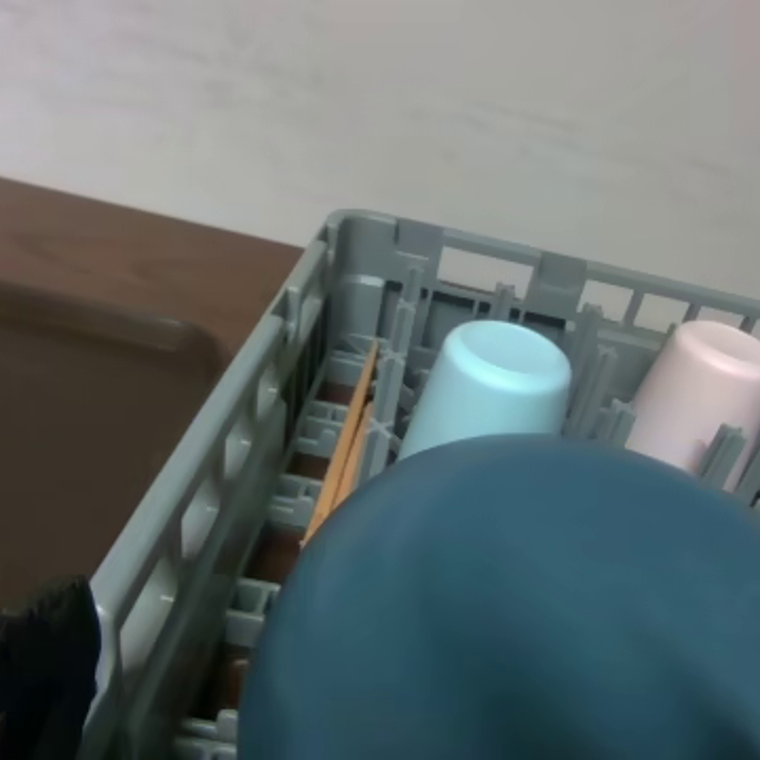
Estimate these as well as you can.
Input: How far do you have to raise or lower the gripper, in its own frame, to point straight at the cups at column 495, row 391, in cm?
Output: 4.8 down
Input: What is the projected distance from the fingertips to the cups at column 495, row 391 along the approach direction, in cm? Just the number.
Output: 17.4
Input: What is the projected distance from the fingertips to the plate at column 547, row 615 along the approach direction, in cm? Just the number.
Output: 5.8
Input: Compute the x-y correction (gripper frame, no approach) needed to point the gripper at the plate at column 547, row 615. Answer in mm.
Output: 22 to the right, 53 down
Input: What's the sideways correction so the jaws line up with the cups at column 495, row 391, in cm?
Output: 1.4 to the right
